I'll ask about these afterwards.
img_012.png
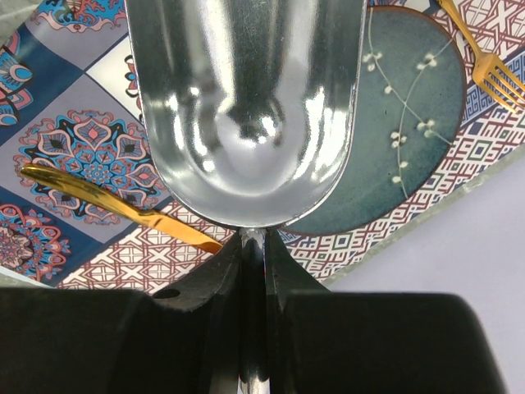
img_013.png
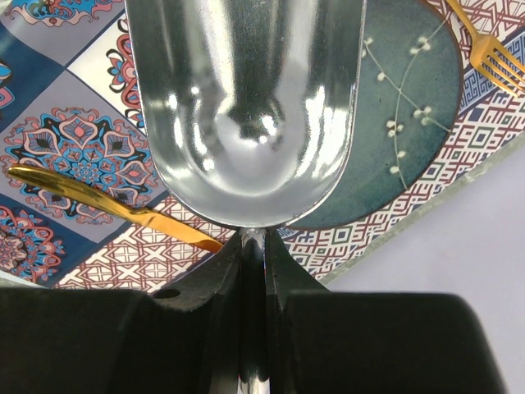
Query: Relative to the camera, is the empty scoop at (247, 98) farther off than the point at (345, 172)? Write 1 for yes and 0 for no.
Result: 0
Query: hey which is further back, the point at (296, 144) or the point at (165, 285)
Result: The point at (165, 285).
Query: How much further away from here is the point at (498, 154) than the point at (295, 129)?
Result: 10.6 inches.
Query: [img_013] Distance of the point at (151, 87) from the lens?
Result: 4.2 inches.
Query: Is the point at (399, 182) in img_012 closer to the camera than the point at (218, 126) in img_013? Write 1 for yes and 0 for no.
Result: 0
